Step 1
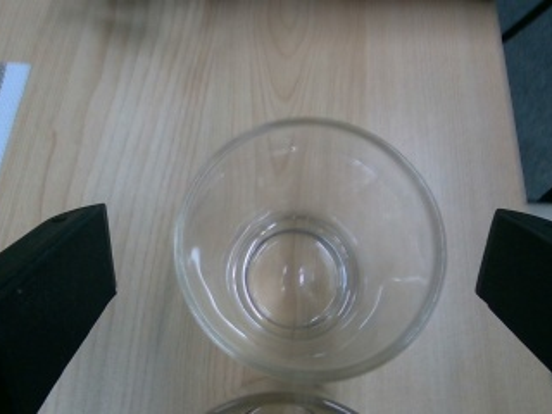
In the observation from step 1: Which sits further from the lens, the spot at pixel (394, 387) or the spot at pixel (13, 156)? spot at pixel (13, 156)
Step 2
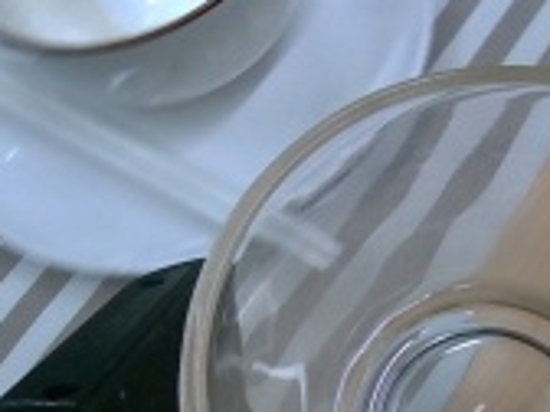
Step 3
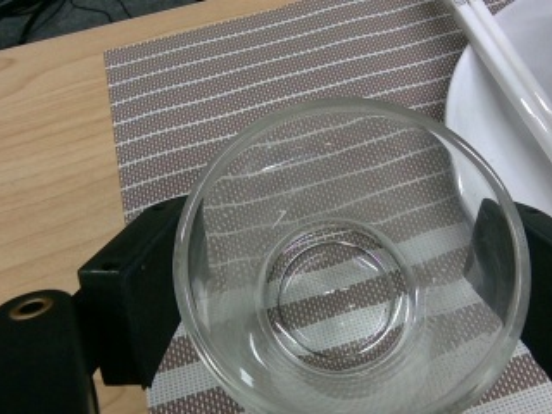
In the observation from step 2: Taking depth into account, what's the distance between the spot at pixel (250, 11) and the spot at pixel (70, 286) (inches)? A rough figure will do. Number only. 5
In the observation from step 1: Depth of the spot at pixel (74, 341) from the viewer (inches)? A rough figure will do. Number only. 3
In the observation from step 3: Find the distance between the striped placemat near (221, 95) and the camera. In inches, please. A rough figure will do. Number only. 8
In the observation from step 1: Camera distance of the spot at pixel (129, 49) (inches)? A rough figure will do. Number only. 9
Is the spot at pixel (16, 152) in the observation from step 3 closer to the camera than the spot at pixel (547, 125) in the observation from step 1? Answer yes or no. Yes
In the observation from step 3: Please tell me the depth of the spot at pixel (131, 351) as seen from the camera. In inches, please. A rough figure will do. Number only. 3
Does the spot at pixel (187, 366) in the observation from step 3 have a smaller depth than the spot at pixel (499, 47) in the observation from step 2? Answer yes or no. Yes
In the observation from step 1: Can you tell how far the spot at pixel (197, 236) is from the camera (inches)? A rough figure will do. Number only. 7
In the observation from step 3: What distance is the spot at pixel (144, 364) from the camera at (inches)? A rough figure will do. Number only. 3
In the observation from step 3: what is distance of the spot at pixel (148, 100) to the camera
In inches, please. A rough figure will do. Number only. 8
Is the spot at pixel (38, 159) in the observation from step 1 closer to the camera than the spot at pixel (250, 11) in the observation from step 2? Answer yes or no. Yes
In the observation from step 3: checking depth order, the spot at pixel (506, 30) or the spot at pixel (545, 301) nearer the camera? spot at pixel (545, 301)
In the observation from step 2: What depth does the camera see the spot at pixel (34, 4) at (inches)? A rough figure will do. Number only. 10
